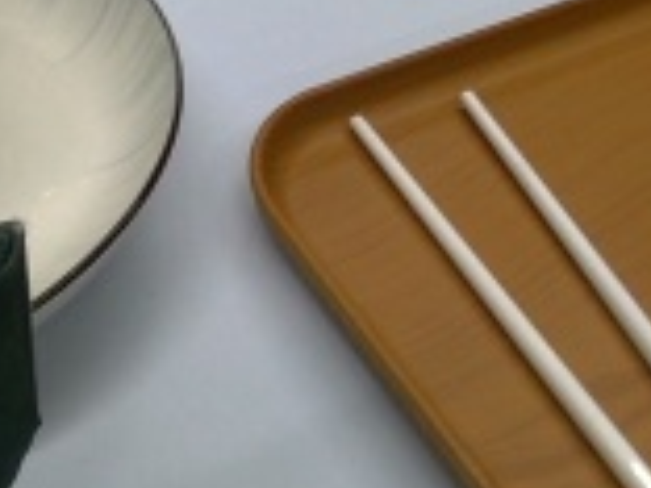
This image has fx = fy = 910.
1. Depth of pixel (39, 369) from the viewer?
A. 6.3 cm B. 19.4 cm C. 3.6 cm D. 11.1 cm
B
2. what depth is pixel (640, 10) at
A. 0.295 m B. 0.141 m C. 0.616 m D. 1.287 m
A
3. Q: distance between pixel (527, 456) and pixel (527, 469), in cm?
0.3 cm
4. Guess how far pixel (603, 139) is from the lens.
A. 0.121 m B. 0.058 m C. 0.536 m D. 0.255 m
D
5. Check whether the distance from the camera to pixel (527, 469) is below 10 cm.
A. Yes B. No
B
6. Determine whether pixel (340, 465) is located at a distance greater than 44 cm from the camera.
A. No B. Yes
A
